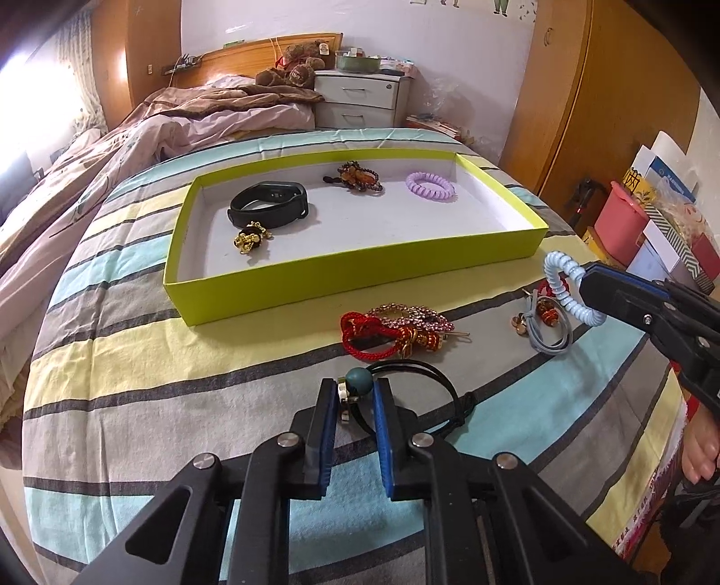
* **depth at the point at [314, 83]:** 94cm
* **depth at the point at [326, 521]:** 9cm
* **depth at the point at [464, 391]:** 13cm
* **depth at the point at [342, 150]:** 24cm
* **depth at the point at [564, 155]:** 61cm
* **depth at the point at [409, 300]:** 17cm
